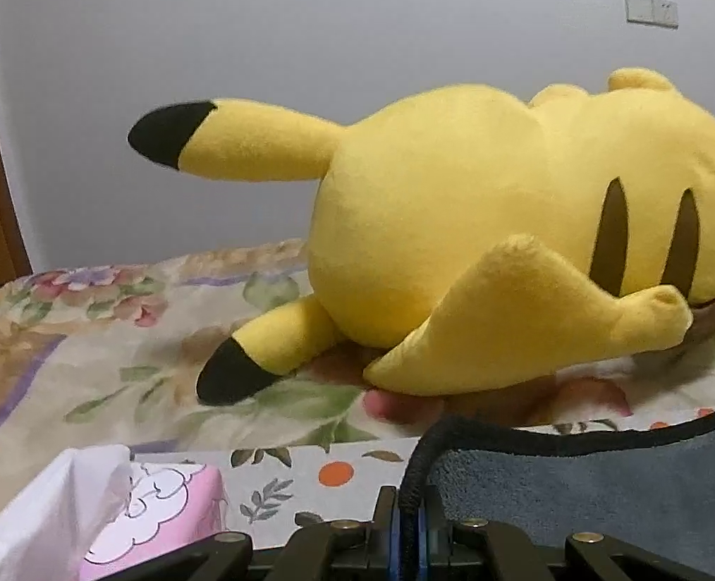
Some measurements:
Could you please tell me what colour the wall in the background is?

Pale grey.

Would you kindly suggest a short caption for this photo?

Plush toy resting on a bed

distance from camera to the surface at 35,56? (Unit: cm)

127.3 centimeters

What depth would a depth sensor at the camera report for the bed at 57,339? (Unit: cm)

51.9 centimeters

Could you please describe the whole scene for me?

A large yellow plush toy with black-tipped ears and brown stripes lies on a floral bedspread against a plain wall. In front of it are a pink tissue packet with a white tissue sticking out and a dark grey cloth with a black border. The black jaws of a gripper are visible along the bottom edge, gripping the border of the cloth.

